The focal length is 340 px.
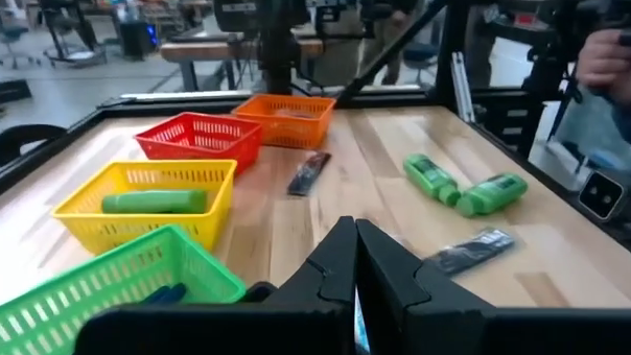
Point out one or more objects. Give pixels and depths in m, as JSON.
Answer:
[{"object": "bottles", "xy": [493, 194], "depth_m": 0.446}, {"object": "comb packet", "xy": [469, 247], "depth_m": 0.384}]

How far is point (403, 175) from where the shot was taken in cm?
55.5

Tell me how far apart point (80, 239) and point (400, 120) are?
65.5cm

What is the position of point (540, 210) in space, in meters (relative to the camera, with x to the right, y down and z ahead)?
(0.307, 0.045, 0.449)

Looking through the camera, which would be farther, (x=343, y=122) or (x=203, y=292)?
(x=343, y=122)

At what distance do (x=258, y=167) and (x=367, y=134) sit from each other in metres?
0.255

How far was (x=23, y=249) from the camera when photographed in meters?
0.417

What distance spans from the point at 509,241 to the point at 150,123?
0.774 metres

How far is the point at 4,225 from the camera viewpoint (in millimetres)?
463

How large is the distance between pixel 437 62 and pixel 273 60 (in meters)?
0.430

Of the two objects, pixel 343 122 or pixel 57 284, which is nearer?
pixel 57 284

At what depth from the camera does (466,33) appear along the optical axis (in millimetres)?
797

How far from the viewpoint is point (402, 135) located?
71.1cm

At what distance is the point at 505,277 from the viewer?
0.342 metres

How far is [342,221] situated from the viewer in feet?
0.336

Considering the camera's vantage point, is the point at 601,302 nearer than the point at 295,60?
Yes

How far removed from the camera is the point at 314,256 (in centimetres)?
7.7

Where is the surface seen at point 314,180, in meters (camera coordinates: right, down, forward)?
(-0.001, 0.004, 0.549)
